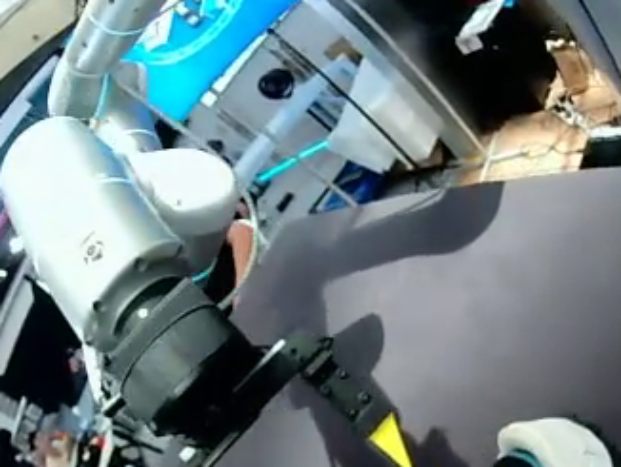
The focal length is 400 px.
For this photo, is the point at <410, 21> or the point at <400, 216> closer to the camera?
point at <400, 216>
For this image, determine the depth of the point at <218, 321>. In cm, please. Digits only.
18.1
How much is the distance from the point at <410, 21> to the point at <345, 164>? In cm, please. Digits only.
128.9
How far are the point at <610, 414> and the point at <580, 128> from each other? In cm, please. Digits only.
175.1
